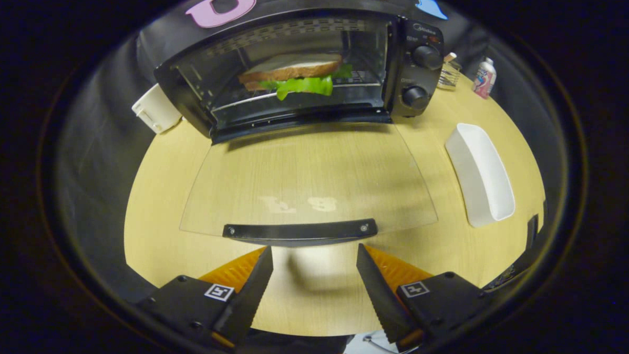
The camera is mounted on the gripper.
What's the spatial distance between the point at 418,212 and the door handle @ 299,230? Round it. ~14 cm
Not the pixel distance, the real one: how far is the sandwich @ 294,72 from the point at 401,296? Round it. Looks like 23 cm.
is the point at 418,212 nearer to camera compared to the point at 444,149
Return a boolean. true
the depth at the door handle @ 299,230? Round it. Estimated at 17 cm.
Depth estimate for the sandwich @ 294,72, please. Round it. The camera is 15 cm from the sandwich @ 294,72.
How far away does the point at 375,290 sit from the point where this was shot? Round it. It's 8 cm away.
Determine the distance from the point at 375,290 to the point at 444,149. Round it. Roughly 24 cm.
